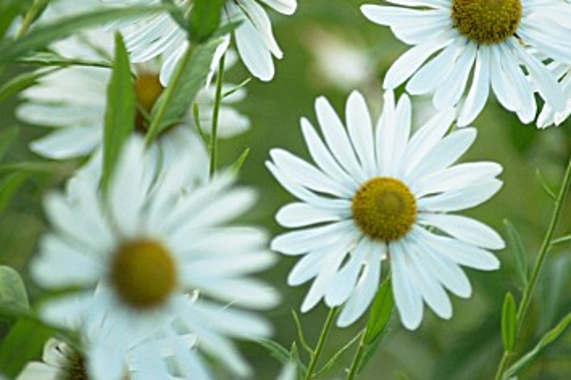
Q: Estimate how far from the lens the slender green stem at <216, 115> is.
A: 49.5 cm
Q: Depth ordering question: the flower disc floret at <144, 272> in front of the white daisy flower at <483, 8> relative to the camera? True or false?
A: true
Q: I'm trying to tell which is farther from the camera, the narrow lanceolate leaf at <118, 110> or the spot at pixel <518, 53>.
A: the spot at pixel <518, 53>
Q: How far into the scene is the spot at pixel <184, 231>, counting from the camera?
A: 40.8 cm
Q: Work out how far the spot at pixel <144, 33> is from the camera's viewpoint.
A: 51.5 cm
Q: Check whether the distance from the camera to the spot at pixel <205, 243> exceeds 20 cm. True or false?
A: true
